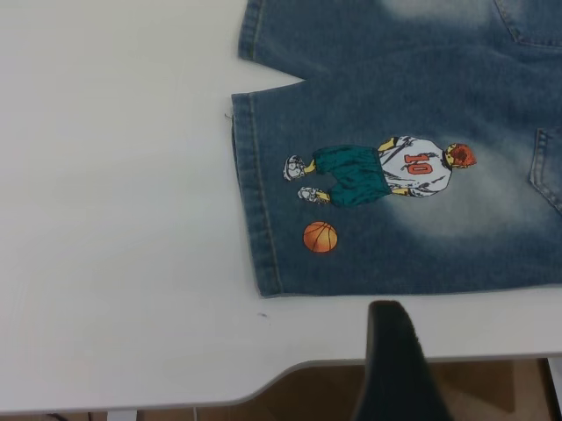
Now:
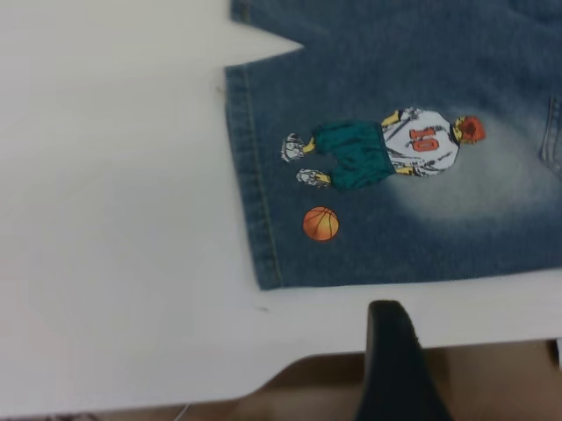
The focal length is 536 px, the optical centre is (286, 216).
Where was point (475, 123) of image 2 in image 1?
[466, 150]
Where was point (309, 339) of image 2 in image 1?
[308, 347]
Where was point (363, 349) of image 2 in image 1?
[361, 357]
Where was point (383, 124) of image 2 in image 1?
[379, 149]
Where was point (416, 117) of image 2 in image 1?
[410, 143]
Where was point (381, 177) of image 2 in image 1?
[378, 196]
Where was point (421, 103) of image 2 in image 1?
[415, 132]
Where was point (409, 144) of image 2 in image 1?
[404, 167]
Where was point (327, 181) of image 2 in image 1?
[326, 198]
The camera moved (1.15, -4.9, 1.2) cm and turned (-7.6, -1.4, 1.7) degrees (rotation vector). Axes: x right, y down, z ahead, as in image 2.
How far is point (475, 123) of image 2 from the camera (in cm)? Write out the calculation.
Match in image 1: (466, 150)
Lens distortion: small
Without the rotation = (466, 150) rotated by (7.6, 1.4, -1.7) degrees = (483, 70)
Parallax in y = 70 - 123 = -53 px
Pixels from centre = 70 - 216 = -146 px
Depth = (focal length * move down - pixels from centre * move ahead) / parallax = (536 * (-4.9) - (-146) * 1.2) / (-53) = (-2626.4 - (-175.2)) / (-53) = -2451.2 / (-53) = 46.2 cm
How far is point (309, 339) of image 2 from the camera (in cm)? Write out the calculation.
Match in image 1: (308, 347)
Lens distortion: small
Without the rotation = (308, 347) rotated by (7.6, 1.4, -1.7) degrees = (323, 273)
Parallax in y = 273 - 339 = -66 px
Pixels from centre = 273 - 216 = 57 px
Depth = (focal length * move down - pixels from centre * move ahead) / parallax = (536 * (-4.9) - 57 * 1.2) / (-66) = (-2626.4 - 68.4) / (-66) = -2694.8 / (-66) = 40.8 cm
